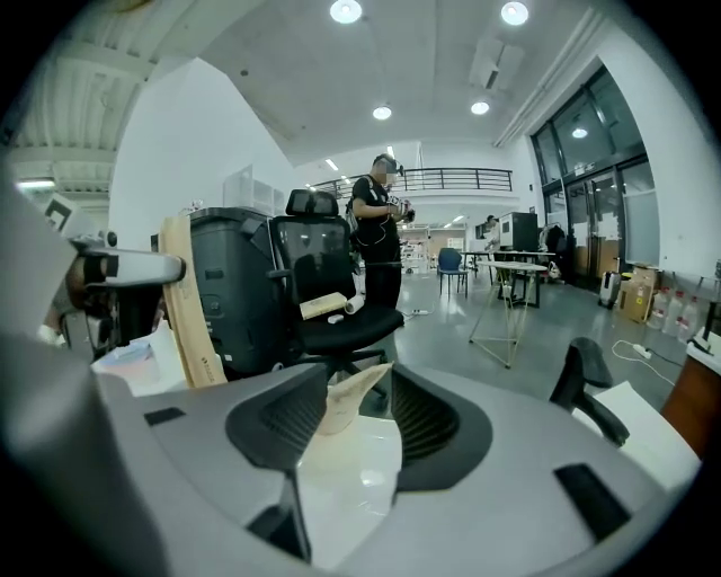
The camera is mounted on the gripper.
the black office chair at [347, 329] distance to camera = 27.1 in
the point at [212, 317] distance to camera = 28.0 in
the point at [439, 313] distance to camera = 74.8 in
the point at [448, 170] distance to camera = 177.9 in
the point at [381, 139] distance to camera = 187.4 in
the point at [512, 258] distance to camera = 72.8 in
